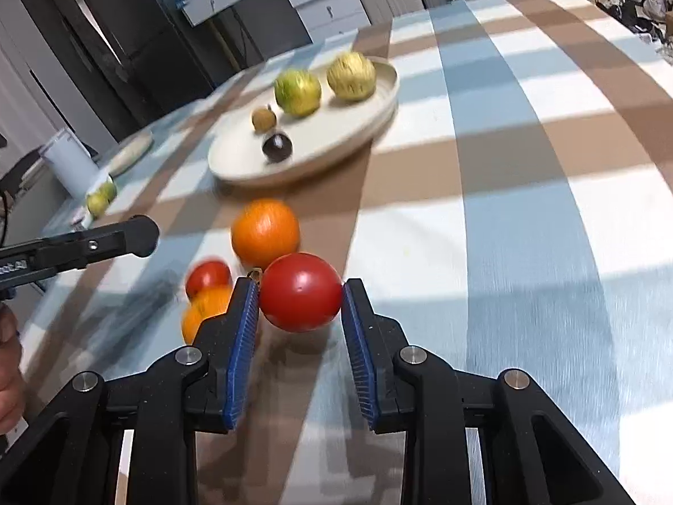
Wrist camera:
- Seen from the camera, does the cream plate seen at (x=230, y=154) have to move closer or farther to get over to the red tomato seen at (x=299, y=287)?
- Closer
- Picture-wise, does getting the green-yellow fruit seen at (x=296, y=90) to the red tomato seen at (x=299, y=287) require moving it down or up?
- Down
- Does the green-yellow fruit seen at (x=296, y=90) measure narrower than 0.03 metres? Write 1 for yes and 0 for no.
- 0
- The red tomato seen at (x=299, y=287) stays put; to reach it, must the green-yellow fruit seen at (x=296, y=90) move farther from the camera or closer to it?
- Closer
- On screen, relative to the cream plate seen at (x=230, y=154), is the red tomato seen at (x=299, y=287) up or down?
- Down
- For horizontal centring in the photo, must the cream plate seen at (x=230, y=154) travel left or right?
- Right
